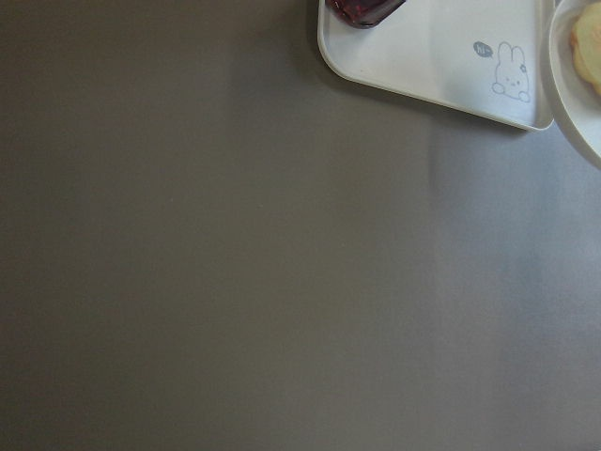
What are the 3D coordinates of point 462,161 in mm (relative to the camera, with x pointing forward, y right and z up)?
(445, 165, 68)

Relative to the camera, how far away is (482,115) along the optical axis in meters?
0.454

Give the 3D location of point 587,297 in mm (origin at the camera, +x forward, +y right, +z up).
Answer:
(518, 341, -82)

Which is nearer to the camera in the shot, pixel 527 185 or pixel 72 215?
pixel 72 215

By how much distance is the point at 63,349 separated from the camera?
0.925ft

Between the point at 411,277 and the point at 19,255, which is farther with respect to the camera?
the point at 411,277

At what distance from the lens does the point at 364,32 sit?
0.401 meters

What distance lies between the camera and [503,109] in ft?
1.557

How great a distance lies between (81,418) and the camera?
11.16 inches

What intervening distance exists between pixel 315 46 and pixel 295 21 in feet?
0.088

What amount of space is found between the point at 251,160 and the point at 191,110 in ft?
0.191

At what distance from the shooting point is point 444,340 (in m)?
0.420

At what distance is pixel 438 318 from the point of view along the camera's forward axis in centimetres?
41.8

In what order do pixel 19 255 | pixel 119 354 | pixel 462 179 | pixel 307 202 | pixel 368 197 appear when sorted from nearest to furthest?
pixel 19 255 → pixel 119 354 → pixel 307 202 → pixel 368 197 → pixel 462 179

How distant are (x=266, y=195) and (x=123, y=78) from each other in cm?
13.3

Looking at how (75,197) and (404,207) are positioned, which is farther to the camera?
(404,207)

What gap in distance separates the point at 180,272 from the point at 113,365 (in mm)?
75

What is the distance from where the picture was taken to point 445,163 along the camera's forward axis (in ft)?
1.429

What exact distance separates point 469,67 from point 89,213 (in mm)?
391

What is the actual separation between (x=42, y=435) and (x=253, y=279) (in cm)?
16.9

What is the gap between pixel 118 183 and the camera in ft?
0.995

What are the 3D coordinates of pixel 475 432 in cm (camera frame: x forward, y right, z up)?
(42.8, 17.2, -20.1)

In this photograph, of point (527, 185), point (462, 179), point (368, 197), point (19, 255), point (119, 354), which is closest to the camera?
point (19, 255)
